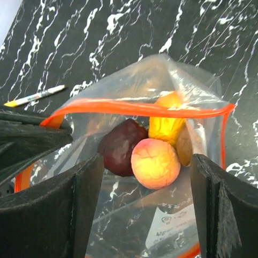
Is the pointing axis of your fingers within 40 mm of the zipper at (145,107)? Return a boolean. Answer: true
Under 660 mm from my fingertips to the thin white stick at (35,97)? Return a boolean. Answer: true
how far do the fingers have to go forward to get to the zipper at (145,107) Answer: 23 mm
